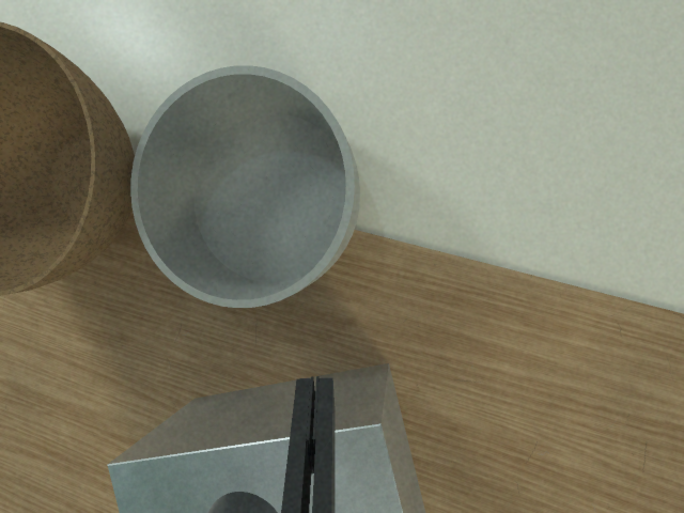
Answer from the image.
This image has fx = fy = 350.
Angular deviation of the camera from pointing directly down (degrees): 11
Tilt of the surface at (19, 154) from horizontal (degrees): 48
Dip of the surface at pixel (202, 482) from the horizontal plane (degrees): 0
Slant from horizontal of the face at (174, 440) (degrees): 90
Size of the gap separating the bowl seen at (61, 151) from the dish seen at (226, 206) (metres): 0.007
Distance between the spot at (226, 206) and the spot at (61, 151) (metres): 0.127
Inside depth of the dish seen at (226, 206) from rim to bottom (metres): 0.041
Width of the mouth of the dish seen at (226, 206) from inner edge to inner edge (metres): 0.104
